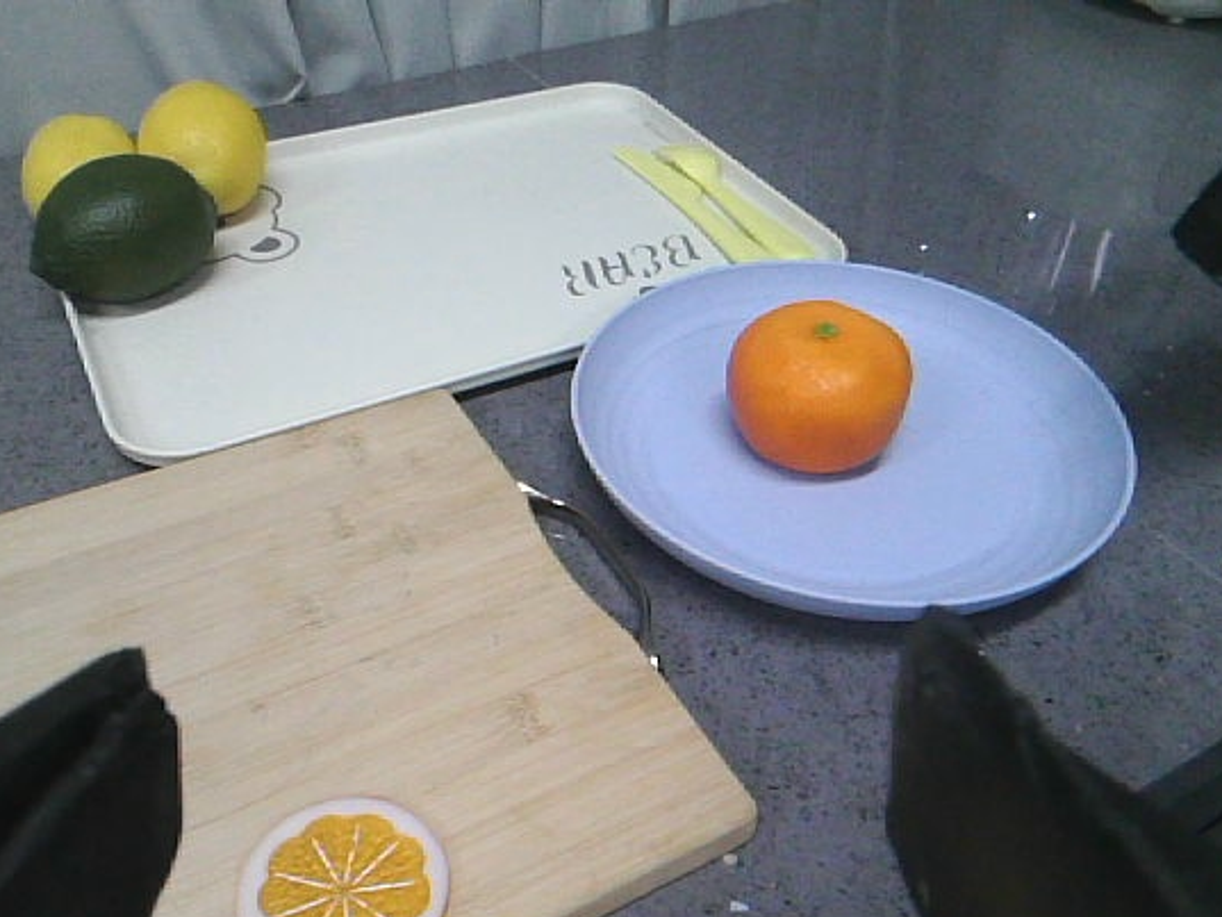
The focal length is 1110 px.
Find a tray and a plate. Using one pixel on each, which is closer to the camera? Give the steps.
Tray: pixel (451, 249), depth ≈ 60.6 cm
Plate: pixel (1002, 483), depth ≈ 46.4 cm
Compare the depths: 46.4 < 60.6
Closer: plate
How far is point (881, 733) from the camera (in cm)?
37.4
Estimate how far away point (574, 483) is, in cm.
47.0
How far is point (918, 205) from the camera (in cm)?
64.8
